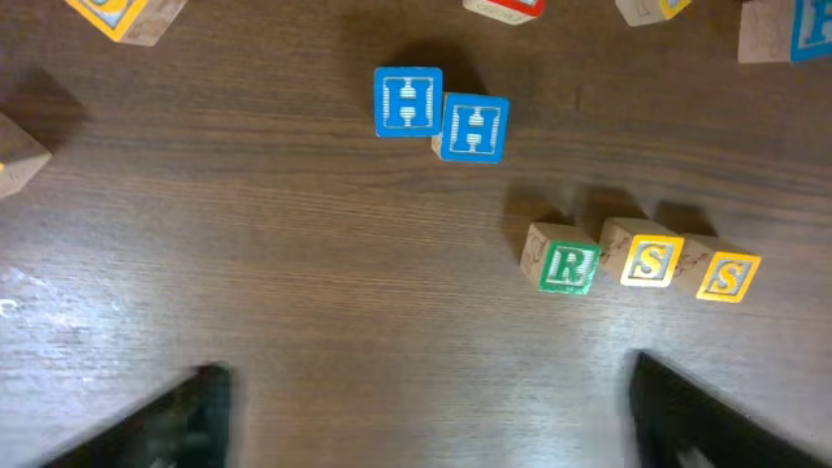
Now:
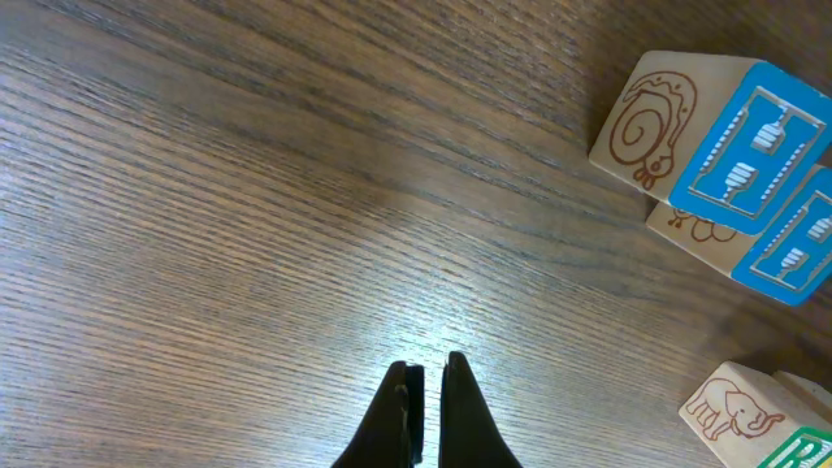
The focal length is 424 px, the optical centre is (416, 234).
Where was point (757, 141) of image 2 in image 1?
[403, 95]
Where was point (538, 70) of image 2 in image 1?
[329, 98]
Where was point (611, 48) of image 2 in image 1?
[358, 75]
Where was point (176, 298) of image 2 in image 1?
[219, 253]
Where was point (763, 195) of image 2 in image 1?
[426, 116]
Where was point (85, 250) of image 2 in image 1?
[178, 240]
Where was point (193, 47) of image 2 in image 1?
[189, 144]
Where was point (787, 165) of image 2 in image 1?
[428, 99]
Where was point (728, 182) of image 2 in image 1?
[404, 117]
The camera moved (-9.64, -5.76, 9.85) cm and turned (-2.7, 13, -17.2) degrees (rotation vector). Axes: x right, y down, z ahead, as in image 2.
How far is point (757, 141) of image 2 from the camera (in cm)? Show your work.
In image 1: (403, 95)
Lens distortion: small
Corrected for the turn = (403, 95) rotated by (2.7, -13, 17.2) degrees = (352, 57)
Disparity in x = 352 - 757 = -405 px
Pixels from centre = 352 - 416 = -64 px
Depth = (focal length * move right - pixels from centre * move ahead) / disparity = (424 * (-9.64) - (-64) * 9.85) / (-405) = (-4087.36 - (-630.4)) / (-405) = -3456.96 / (-405) = 8.5 cm
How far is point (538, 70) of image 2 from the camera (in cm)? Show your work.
In image 1: (329, 98)
Lens distortion: small
Corrected for the turn = (329, 98) rotated by (2.7, -13, 17.2) degrees = (274, 30)
Disparity in x = 274 - 538 = -264 px
Pixels from centre = 274 - 416 = -142 px
Depth = (focal length * move right - pixels from centre * move ahead) / disparity = (424 * (-9.64) - (-142) * 9.85) / (-264) = (-4087.36 - (-1398.7)) / (-264) = -2688.66 / (-264) = 10.2 cm
